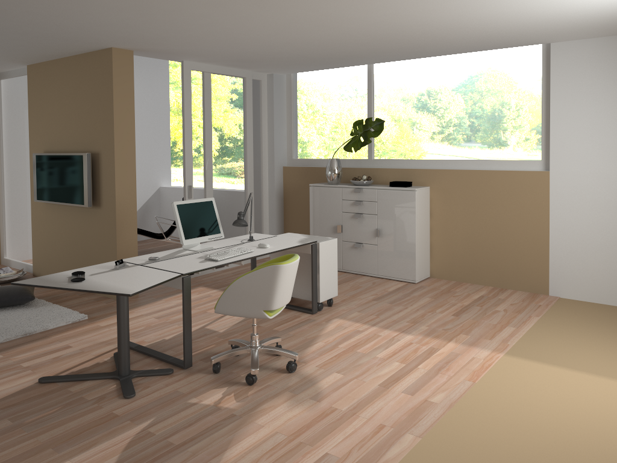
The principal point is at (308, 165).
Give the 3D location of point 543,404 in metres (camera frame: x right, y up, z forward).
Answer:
(1.43, -1.45, 3.24)

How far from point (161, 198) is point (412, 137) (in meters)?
4.94

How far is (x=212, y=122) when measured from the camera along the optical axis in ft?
22.1

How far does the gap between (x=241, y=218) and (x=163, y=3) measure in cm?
188

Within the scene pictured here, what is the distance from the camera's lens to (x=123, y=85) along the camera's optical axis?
219 inches

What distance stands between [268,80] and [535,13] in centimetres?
410

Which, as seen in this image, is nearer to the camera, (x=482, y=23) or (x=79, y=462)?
(x=79, y=462)

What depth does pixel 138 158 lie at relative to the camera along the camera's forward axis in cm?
907

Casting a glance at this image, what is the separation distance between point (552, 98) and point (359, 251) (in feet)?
9.10

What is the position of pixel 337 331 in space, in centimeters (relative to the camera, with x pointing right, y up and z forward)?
(25, -142, 453)

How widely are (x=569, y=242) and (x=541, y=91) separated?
1593mm

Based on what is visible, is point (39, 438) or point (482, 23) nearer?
point (39, 438)

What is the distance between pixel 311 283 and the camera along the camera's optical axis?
5.09 meters

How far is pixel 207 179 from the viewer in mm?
6675

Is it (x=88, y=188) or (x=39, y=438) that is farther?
(x=88, y=188)

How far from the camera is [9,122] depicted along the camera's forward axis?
7076 mm

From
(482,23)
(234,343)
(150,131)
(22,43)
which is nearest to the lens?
(234,343)

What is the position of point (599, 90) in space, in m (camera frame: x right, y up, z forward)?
(2.86, 0.74, 5.22)

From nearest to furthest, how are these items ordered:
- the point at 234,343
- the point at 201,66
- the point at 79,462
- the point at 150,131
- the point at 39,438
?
the point at 79,462
the point at 39,438
the point at 234,343
the point at 201,66
the point at 150,131

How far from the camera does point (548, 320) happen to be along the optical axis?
15.7ft

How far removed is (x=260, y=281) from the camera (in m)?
3.59

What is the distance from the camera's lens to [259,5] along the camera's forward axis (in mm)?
3899

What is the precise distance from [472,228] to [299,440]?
3785mm
